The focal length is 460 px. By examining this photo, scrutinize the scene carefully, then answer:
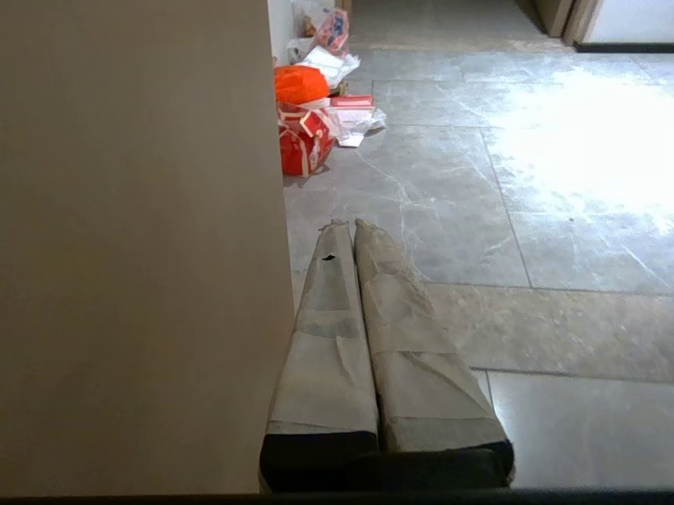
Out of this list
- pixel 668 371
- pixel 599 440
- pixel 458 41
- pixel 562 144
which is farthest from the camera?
pixel 458 41

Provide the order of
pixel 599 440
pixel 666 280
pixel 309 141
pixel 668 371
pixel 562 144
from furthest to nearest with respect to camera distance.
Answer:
1. pixel 562 144
2. pixel 309 141
3. pixel 666 280
4. pixel 668 371
5. pixel 599 440

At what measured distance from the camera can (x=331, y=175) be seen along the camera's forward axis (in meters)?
1.501

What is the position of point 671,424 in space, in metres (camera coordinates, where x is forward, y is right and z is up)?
(0.895, 0.633, -0.328)

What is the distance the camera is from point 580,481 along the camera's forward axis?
0.806 meters

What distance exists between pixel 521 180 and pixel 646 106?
809 mm

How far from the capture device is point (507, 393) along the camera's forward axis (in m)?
0.937

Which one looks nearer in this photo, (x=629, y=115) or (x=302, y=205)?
(x=302, y=205)

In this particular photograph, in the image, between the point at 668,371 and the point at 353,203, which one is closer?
the point at 668,371

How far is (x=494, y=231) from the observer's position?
1.306m

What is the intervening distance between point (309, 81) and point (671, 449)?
1210mm

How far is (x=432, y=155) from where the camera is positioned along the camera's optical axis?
5.245ft

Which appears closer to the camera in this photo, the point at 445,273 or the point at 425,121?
the point at 445,273

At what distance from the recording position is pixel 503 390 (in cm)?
94.2

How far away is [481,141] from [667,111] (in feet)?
2.607

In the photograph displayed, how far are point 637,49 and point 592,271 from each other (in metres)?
1.671

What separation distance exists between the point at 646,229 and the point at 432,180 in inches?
23.83

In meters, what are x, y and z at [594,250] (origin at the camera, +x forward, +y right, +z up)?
(1.251, 0.681, 0.006)

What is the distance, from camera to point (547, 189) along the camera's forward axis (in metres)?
1.455

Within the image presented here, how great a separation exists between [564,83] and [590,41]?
16.68 inches

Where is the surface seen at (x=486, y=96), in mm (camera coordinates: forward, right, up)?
(1929, 612, 644)

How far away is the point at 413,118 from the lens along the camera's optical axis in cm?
178.7

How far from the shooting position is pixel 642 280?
1175 millimetres
